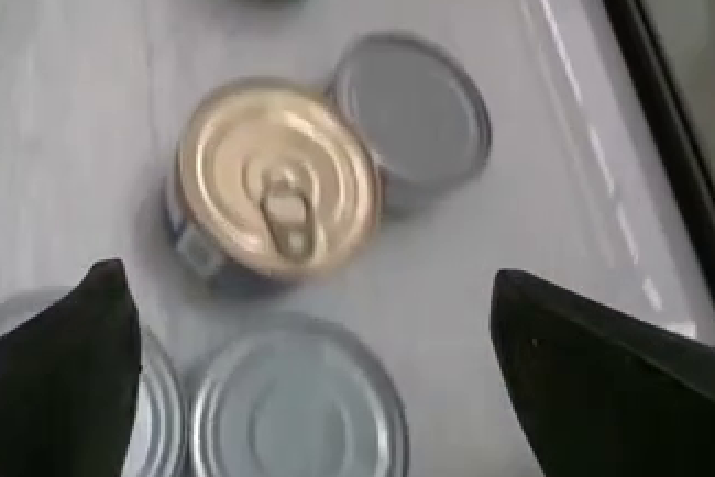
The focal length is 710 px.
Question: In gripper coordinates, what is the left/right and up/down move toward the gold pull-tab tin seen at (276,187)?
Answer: To center the gold pull-tab tin seen at (276,187) on the tool axis, the gripper moves 0.5 cm to the left and 4.7 cm down.

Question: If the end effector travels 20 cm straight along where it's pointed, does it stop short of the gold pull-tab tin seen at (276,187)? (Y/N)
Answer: N.

